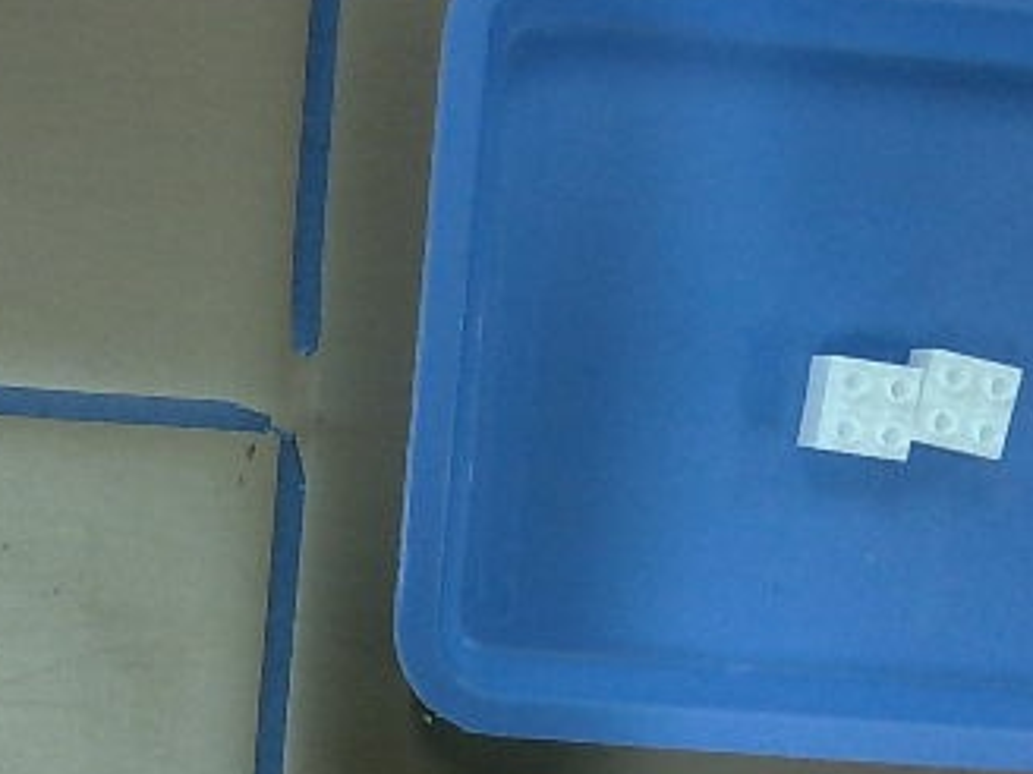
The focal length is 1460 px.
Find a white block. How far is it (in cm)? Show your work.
Pixel: (855, 401)
Edge pixels: (806, 399), (915, 416)
Size in pixels = √((915 − 806)² + (416 − 399)²) = 110 px
Actual size ≈ 3.7 cm
Depth = focal length × actual size / size in pixels = 1460 × 3.7 / 110 = 49.1 cm
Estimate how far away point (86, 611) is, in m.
0.509
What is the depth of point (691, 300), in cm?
50.9
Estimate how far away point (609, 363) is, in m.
0.510
